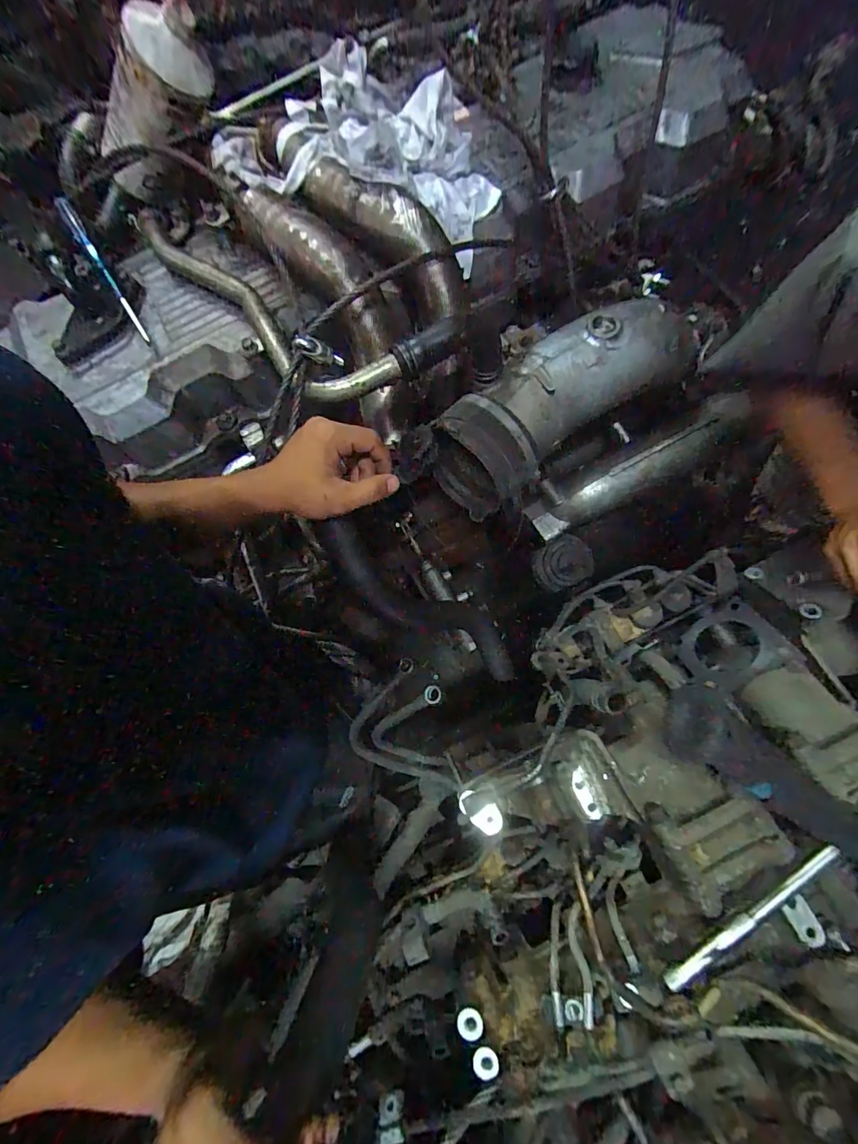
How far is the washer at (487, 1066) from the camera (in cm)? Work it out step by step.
Opposite edges: (485, 1046), (485, 1083)
Real size across the line of sight ≈ 3.3 cm
Apparent size = 1083 - 1046 = 37 px
Focal length ≈ 440 px
Distance = focal length · real size / apparent size = 440 · 3.3 / 37 = 39.2 cm
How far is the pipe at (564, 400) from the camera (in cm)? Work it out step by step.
Opposite edges: (441, 486), (682, 314)
Real size across the line of sight ≈ 37.8 cm
Apparent size = √((682 - 441)² + (486 - 314)²) = 296 px
Distance = focal length · real size / apparent size = 440 · 37.8 / 296 = 56.2 cm
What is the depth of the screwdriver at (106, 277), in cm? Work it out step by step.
Opposite edges: (59, 197), (146, 343)
Real size across the line of sight ≈ 20.2 cm
Apparent size = √((146 - 59)² + (343 - 197)²) = 170 px
Distance = focal length · real size / apparent size = 440 · 20.2 / 170 = 52.3 cm
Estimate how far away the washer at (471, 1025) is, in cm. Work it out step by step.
Opposite edges: (470, 1006), (470, 1044)
Real size across the line of sight ≈ 3.4 cm
Apparent size = 1044 - 1006 = 38 px
Distance = focal length · real size / apparent size = 440 · 3.4 / 38 = 39.4 cm
